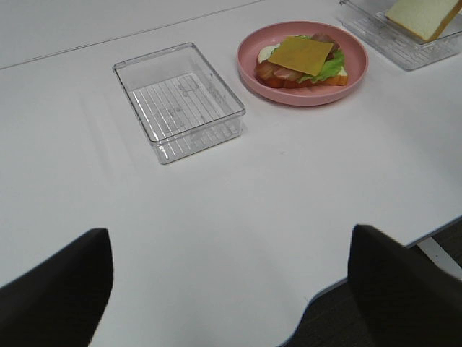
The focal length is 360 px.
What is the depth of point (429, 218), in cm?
40.4
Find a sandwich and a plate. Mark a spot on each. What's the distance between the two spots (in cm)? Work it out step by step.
Sandwich: pixel (302, 61), depth ≈ 54.6 cm
Plate: pixel (270, 35), depth ≈ 63.5 cm
Gap in the image plane ≈ 8.0 cm
Depth gap = 63.5 - 54.6 = 8.9 cm
Straight-line distance = √(gap in the image plane² + depth gap²) = √(8.0² + 8.9²) = 12.0 cm
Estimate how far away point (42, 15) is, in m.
0.755
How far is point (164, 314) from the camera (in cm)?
34.7
